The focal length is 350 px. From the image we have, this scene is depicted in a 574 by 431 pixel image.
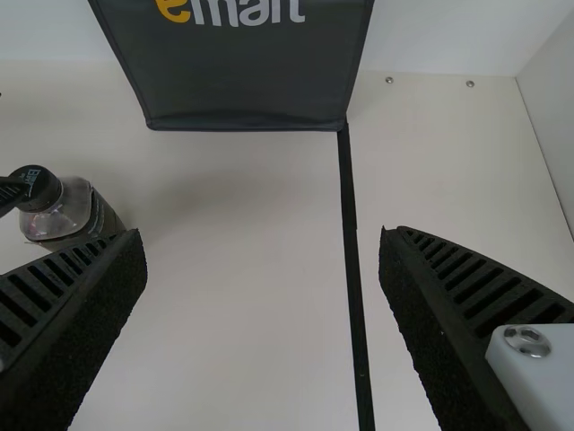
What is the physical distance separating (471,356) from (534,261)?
0.50 m

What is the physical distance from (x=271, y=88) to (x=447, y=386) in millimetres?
436

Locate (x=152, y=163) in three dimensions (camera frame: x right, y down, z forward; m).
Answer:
(-0.193, -0.073, 0.501)

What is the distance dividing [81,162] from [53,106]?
0.397 ft

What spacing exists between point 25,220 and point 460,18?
1.980ft

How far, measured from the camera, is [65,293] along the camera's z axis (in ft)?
0.26

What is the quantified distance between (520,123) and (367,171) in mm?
281

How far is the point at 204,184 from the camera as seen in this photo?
49.1 cm

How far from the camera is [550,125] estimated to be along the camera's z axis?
52.9 centimetres

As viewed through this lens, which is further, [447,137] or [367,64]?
[367,64]

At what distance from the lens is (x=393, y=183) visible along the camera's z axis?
1.660ft

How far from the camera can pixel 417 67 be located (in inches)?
23.38

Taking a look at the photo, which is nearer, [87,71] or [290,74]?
[290,74]

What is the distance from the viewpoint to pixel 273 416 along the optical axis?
0.38 meters

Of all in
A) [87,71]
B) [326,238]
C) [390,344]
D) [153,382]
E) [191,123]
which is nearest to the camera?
[153,382]

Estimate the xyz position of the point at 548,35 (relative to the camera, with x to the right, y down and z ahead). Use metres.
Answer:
(0.397, -0.274, 0.532)

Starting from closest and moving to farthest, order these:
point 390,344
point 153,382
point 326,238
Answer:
1. point 153,382
2. point 390,344
3. point 326,238

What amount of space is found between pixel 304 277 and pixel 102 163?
0.33m

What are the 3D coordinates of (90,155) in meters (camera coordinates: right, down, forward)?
(-0.284, -0.085, 0.502)

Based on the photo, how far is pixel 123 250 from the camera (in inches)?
3.96

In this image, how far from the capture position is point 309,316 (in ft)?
1.39

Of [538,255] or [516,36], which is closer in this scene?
[538,255]

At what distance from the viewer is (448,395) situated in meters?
0.07
